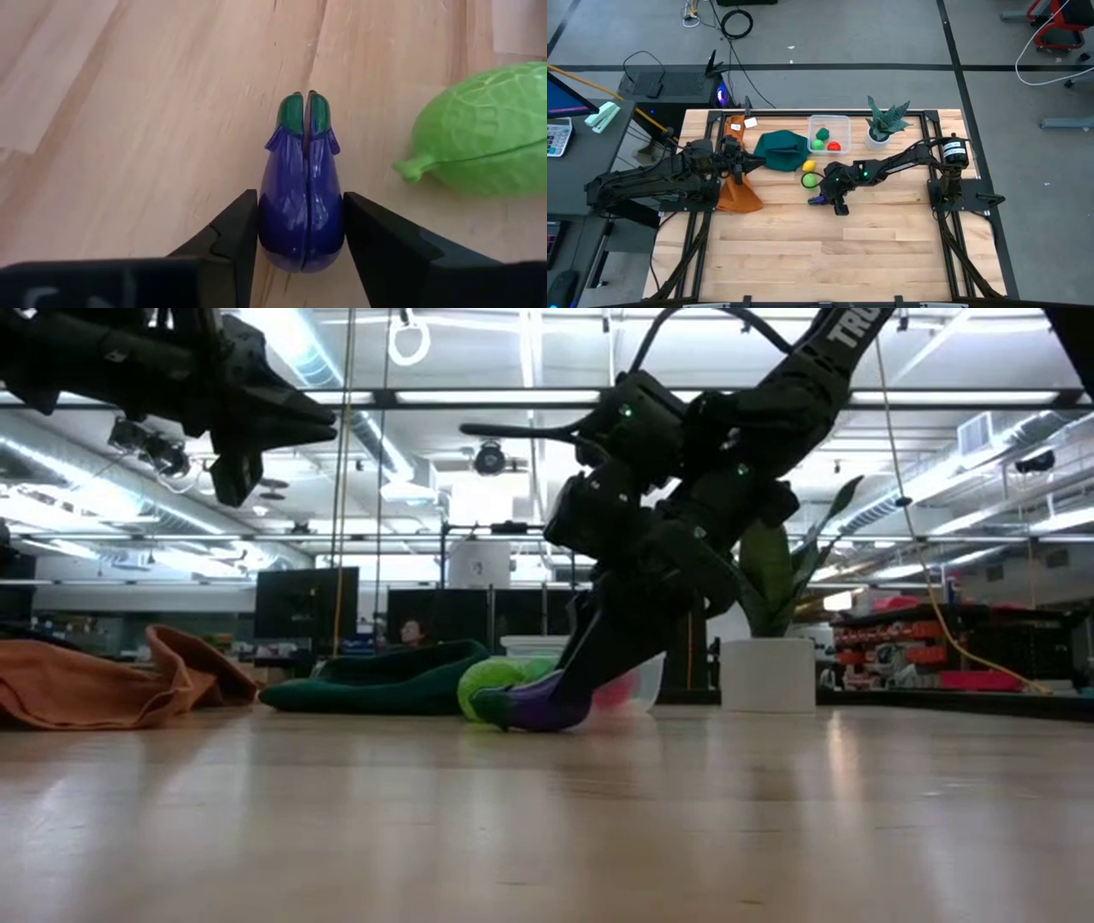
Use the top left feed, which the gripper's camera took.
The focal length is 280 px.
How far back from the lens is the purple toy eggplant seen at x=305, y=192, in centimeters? Its depth is about 9.9 cm.
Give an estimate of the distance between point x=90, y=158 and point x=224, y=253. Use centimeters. The distance is about 12.3 cm.
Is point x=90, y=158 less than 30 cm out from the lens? yes
